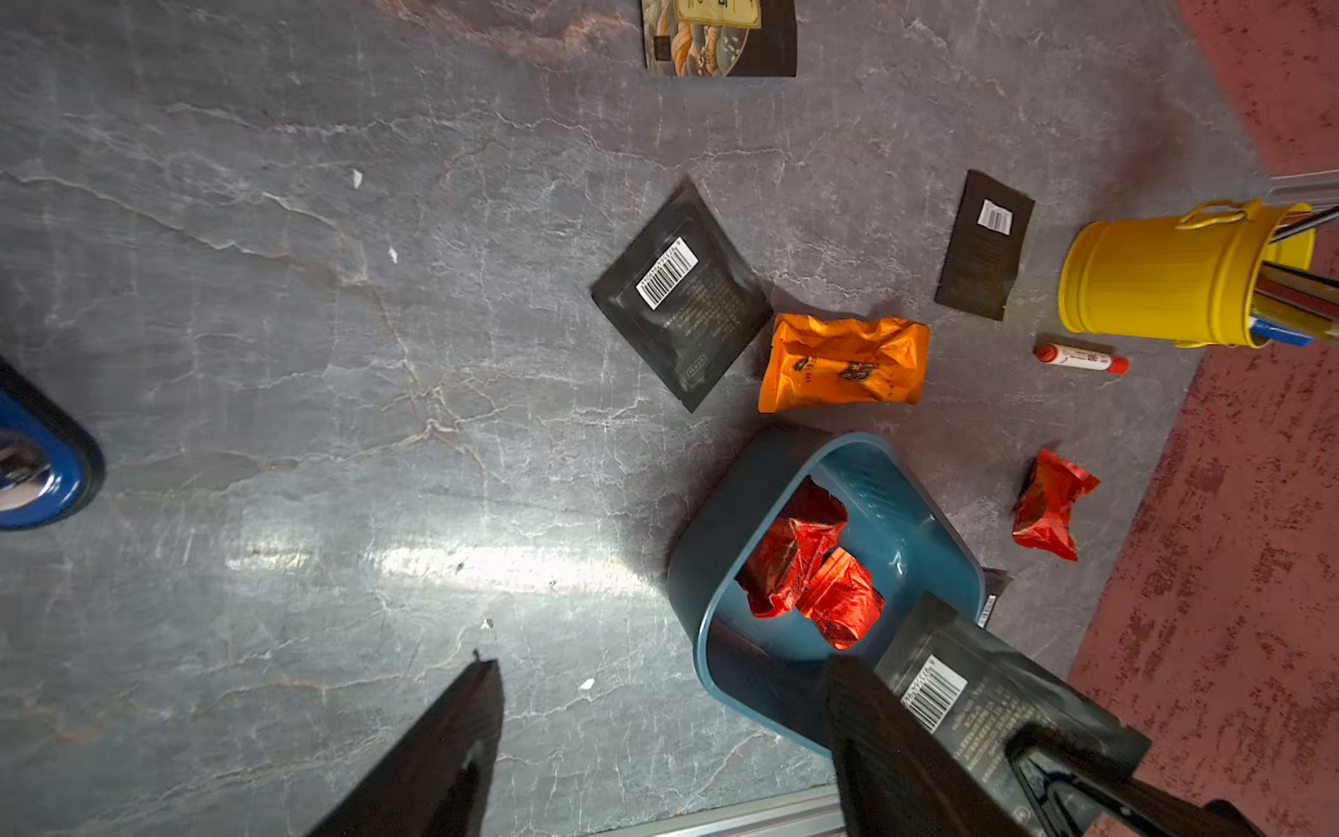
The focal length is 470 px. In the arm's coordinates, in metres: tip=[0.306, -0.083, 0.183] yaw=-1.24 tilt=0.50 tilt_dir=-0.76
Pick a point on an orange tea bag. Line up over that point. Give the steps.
Orange tea bag: at (839, 361)
Where the gripper would land: (520, 443)
Gap right in the picture ≈ 0.186 m
Gap up in the picture ≈ 0.031 m
Picture right, in the arm's axes = (cos(yaw), sin(yaw)) = (cos(-1.24), sin(-1.24)) = (0.325, -0.946)
Picture up, in the arm's axes = (-sin(yaw), cos(yaw)) = (0.946, 0.325)
Move = gap right · picture right + gap up · picture up = 0.186 · (0.325, -0.946) + 0.031 · (0.946, 0.325) = (0.090, -0.166) m
New position = tip + move = (0.306, -0.083) + (0.090, -0.166) = (0.396, -0.249) m
Length of the move = √(0.090² + (-0.166)²) = 0.189 m
Lined up already (within 0.02 m)? 0.189 ≥ 0.02, so no
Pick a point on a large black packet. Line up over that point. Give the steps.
Large black packet: at (681, 298)
Where the gripper would land: (520, 443)
Gap right in the picture ≈ 0.092 m
Gap up in the picture ≈ 0.068 m
Picture right, in the arm's axes = (cos(yaw), sin(yaw)) = (cos(-1.24), sin(-1.24)) = (0.325, -0.946)
Picture up, in the arm's axes = (-sin(yaw), cos(yaw)) = (0.946, 0.325)
Move = gap right · picture right + gap up · picture up = 0.092 · (0.325, -0.946) + 0.068 · (0.946, 0.325) = (0.094, -0.065) m
New position = tip + move = (0.306, -0.083) + (0.094, -0.065) = (0.400, -0.148) m
Length of the move = √(0.094² + (-0.065)²) = 0.114 m
Lined up already (within 0.02 m)? 0.114 ≥ 0.02, so no
